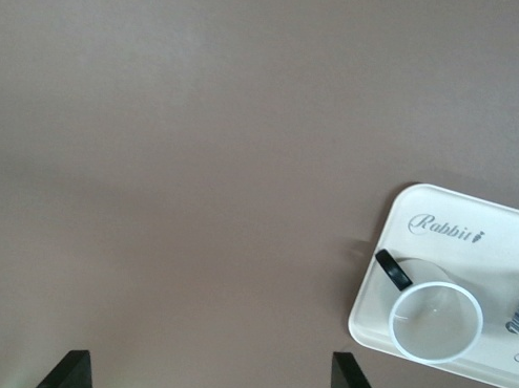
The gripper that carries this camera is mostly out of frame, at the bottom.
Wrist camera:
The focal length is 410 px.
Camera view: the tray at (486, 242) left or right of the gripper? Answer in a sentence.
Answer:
To grasp the tray, the jaws have to slide right.
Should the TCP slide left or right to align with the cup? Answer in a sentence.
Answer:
Aligning the TCP with the cup requires a shift to the right.
